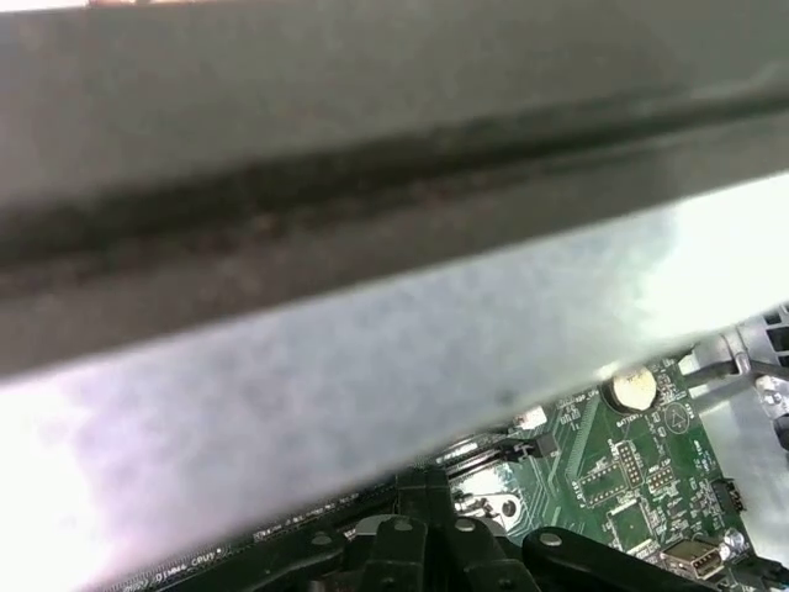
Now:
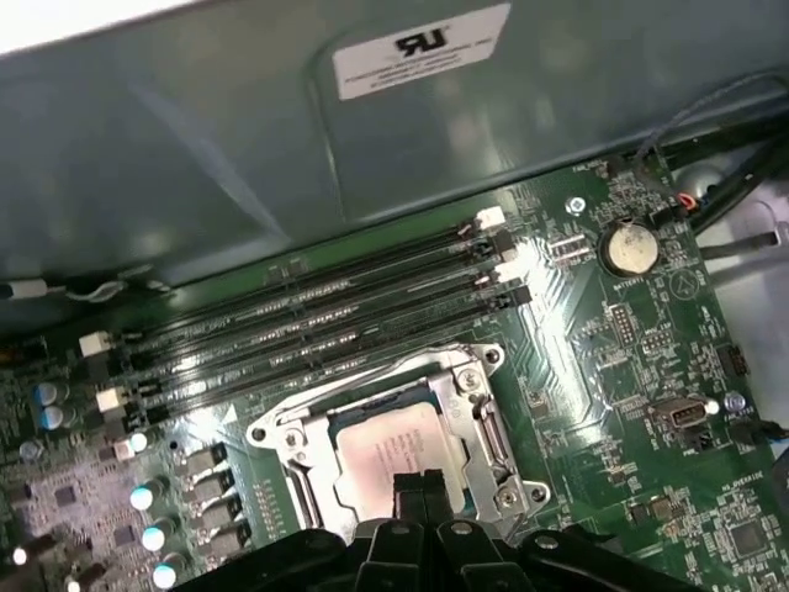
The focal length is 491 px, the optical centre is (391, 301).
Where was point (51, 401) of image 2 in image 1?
out of view
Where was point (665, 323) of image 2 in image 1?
[665, 460]
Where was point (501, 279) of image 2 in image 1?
[524, 426]
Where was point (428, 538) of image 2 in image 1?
on the gripper
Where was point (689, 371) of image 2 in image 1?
[691, 509]
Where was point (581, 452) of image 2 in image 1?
out of view
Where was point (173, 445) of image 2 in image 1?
out of view
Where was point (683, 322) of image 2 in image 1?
[680, 457]
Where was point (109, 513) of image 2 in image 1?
out of view
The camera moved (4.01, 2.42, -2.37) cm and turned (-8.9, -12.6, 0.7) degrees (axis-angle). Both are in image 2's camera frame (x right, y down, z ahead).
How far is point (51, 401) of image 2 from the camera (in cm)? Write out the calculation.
Same point in image 1: out of view, so can't triangulate
Depth ≈ 17.5 cm
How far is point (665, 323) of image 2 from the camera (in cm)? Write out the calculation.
Same point in image 1: (665, 460)
Lens distortion: small
Corrected for the turn = (665, 460) rotated by (8.9, 12.6, -0.7) degrees = (815, 393)
Shift in x = 815 − 665 = 150 px
Pixels from centre = 815 − 391 = 424 px
Depth = (focal length × move right − pixels from centre × move ahead) ÷ shift = (491 × 4.01 − 424 × (-2.37)) ÷ 150 = (1968.91 − (-1004.88)) ÷ 150 = 2973.79 ÷ 150 = 19.8 cm
